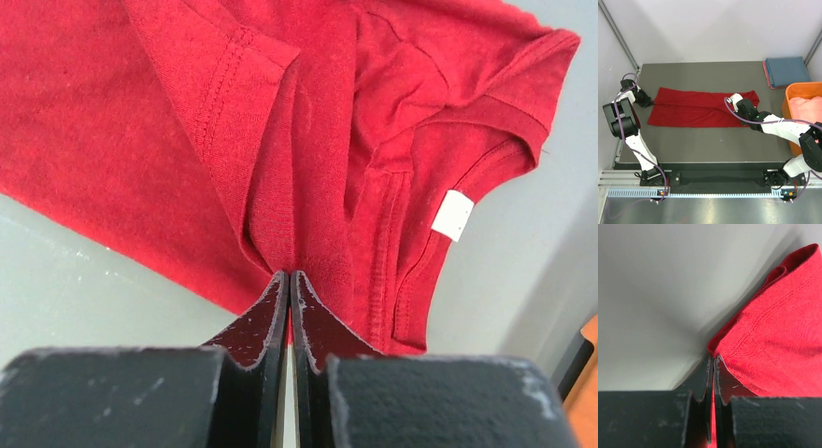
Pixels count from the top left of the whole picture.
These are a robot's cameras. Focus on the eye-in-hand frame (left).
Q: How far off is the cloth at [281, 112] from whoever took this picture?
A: 6.5 inches
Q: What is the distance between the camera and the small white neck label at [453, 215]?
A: 8.5 inches
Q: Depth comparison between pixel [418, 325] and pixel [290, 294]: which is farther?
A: pixel [418, 325]
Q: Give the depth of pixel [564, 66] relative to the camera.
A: 8.7 inches
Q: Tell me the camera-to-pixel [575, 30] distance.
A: 9.3 inches
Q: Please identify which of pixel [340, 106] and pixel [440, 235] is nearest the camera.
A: pixel [340, 106]
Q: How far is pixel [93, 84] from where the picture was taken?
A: 6.4 inches
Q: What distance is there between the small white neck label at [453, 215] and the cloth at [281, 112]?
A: 4.7 inches
